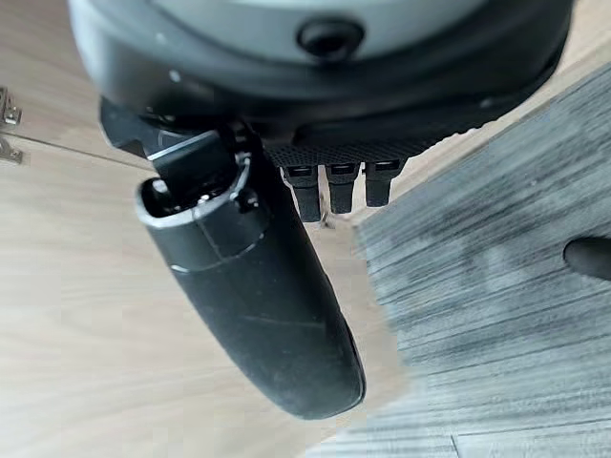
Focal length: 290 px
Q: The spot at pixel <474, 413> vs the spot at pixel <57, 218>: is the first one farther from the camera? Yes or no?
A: yes
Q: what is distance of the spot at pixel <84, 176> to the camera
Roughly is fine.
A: 401 mm
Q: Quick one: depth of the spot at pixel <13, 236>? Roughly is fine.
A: 342 mm
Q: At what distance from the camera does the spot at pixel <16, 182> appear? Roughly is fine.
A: 352 mm
